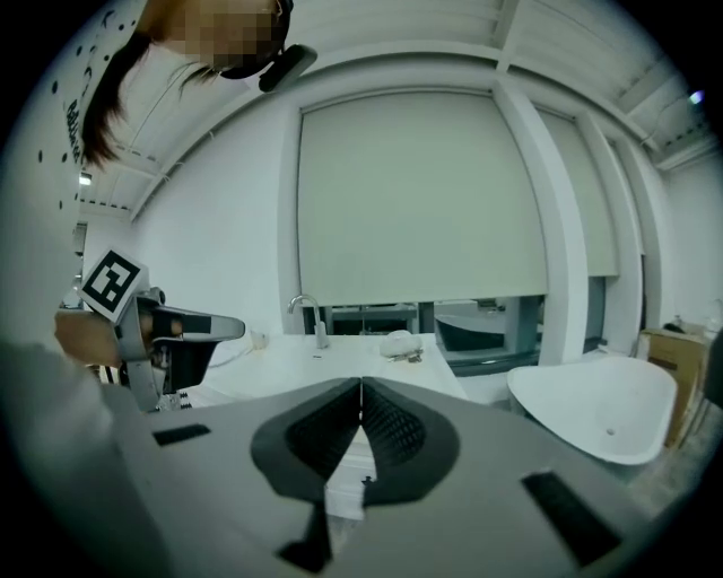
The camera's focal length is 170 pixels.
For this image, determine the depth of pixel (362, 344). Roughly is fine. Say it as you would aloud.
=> seventy-five centimetres
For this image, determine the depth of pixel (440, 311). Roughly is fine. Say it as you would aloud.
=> two hundred ninety-five centimetres
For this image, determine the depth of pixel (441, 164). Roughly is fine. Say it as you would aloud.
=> eighty-four centimetres
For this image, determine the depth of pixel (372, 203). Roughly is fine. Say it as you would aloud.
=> ninety-three centimetres
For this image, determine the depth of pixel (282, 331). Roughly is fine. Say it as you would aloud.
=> eighty-seven centimetres
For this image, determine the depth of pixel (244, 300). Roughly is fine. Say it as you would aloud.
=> ninety-one centimetres
